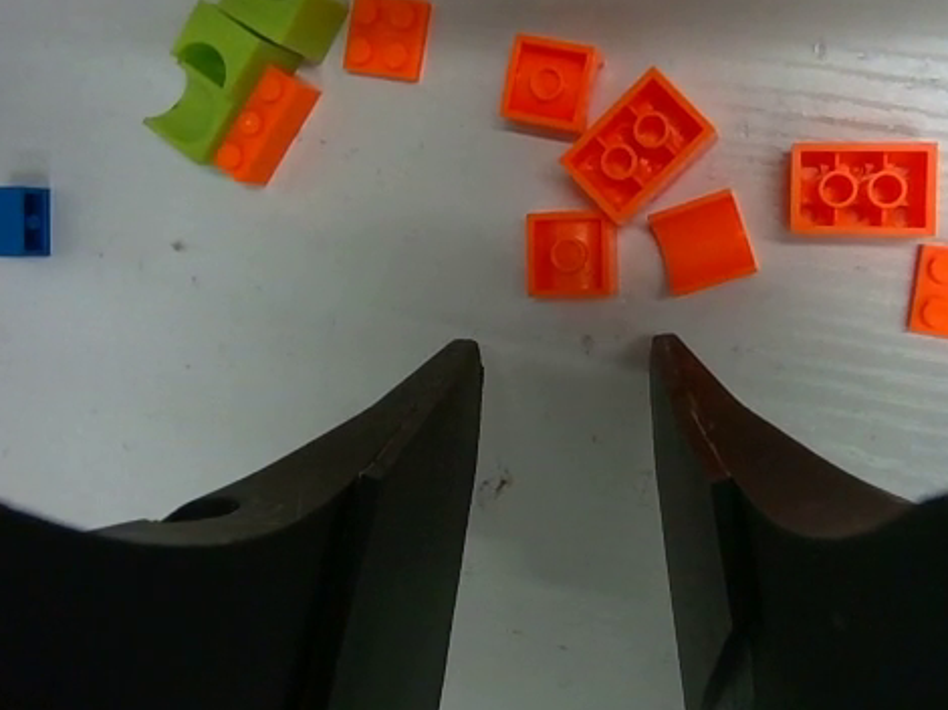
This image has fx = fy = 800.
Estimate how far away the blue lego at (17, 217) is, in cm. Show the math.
Physical size ≈ 1.5 cm
Edge pixels: (17, 186), (17, 255)
Apparent size = 255 - 186 = 69 px
Distance from the camera = focal length · physical size / apparent size = 800 · 1.5 / 69 = 17.4 cm
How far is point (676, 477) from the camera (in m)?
0.10
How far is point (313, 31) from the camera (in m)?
0.16
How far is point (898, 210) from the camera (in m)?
0.14
